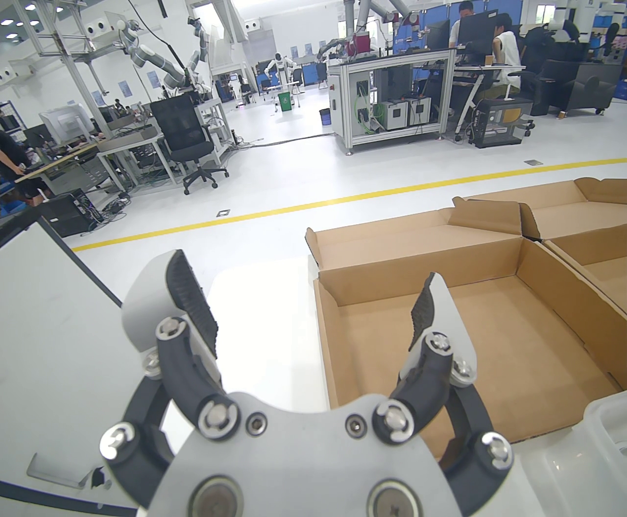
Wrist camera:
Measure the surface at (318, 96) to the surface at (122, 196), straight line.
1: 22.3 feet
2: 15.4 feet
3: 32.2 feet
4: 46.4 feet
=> 2
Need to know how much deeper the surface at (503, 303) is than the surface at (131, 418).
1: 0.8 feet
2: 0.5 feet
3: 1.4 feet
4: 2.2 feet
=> 1
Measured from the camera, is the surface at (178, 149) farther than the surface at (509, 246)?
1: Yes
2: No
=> 1
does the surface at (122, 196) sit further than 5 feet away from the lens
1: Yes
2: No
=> 1
